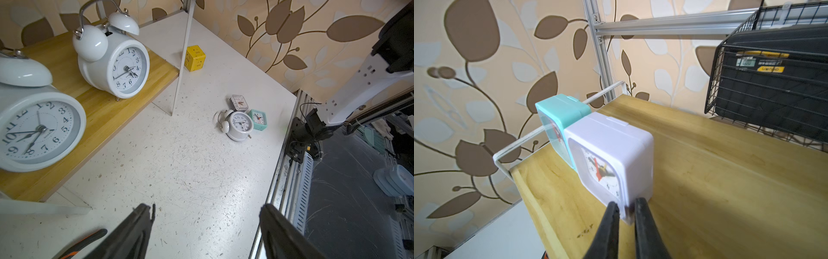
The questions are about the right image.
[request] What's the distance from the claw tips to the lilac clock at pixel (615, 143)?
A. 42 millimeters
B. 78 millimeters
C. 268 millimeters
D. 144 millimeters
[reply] A
